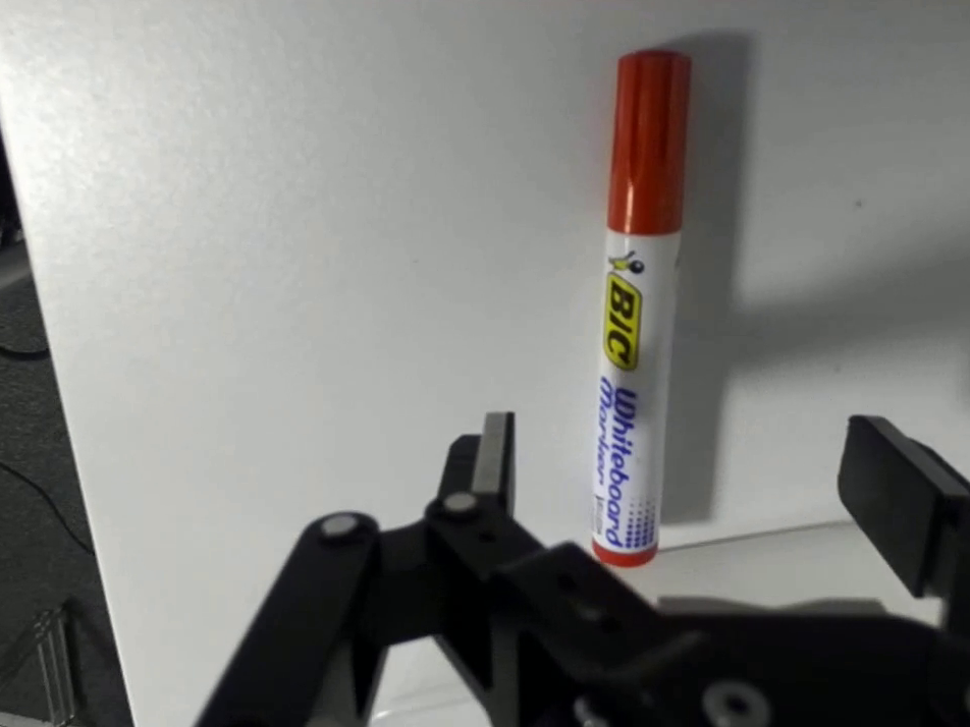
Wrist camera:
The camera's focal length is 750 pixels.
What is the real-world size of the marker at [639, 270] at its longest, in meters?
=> ~0.135 m
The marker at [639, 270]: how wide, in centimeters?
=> ~1.7 cm
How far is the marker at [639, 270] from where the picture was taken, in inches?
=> ~6.9 in
